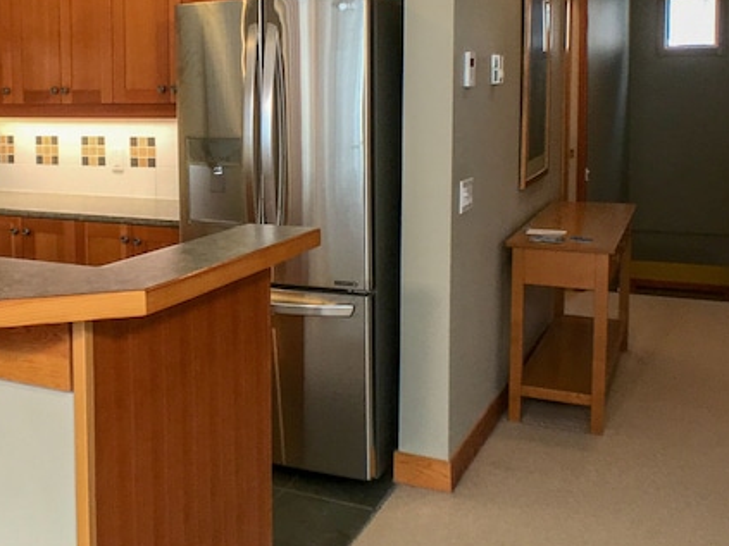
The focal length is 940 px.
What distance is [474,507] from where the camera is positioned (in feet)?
11.3

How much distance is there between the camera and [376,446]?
351cm

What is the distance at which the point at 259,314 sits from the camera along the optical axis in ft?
7.29

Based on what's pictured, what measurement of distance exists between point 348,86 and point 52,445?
6.38ft

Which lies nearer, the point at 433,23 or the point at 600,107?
the point at 433,23

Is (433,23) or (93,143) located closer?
(433,23)

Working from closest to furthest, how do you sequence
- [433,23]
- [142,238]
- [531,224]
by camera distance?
[433,23] → [142,238] → [531,224]

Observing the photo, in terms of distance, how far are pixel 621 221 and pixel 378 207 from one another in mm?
1997

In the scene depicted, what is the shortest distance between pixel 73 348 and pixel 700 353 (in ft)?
14.9

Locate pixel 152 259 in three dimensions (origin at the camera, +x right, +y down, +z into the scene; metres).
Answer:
(-0.42, -0.03, 1.82)

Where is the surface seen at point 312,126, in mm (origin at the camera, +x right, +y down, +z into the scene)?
(-189, -518, 3305)

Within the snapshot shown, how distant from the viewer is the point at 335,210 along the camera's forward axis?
333cm

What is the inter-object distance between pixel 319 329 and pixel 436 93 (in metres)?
0.92

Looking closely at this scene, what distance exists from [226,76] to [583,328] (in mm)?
2892

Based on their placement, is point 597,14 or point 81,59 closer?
point 81,59

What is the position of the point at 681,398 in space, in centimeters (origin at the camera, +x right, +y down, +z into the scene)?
(140, 56, 474)

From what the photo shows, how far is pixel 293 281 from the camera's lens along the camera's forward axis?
3403 millimetres

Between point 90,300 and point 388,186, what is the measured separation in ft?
6.72

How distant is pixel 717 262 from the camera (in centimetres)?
925

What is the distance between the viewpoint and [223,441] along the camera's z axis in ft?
6.81

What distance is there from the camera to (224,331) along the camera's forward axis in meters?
2.05

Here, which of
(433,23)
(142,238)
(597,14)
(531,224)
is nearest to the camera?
(433,23)

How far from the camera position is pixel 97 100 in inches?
170
